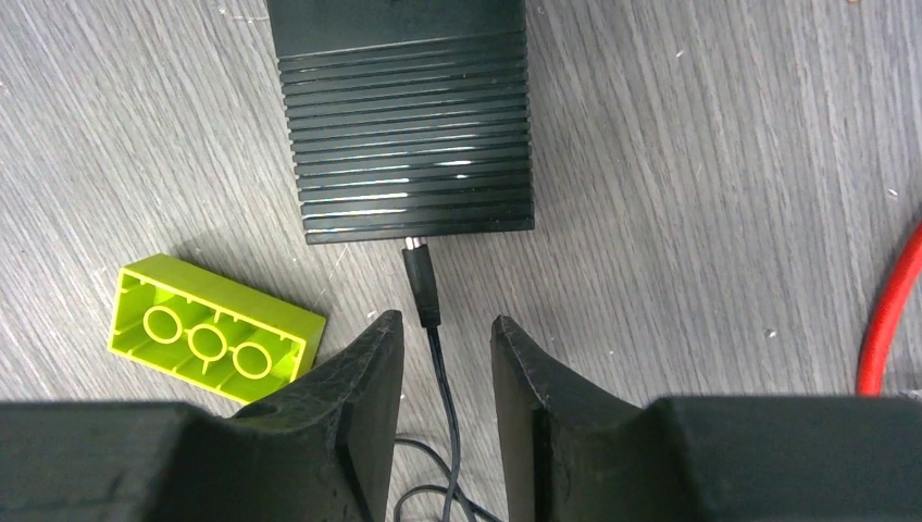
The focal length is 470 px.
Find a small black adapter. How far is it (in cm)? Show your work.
Pixel: (405, 70)
Opposite edges: (288, 122), (527, 108)
Apparent size = sqrt((527 - 288)^2 + (122 - 108)^2) = 239 px
Actual size: about 6.3 cm
Depth = focal length * actual size / apparent size = 470 * 6.3 / 239 = 12.4 cm
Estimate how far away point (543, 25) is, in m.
0.136
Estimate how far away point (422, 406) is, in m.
0.177
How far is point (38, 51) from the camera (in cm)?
15.3
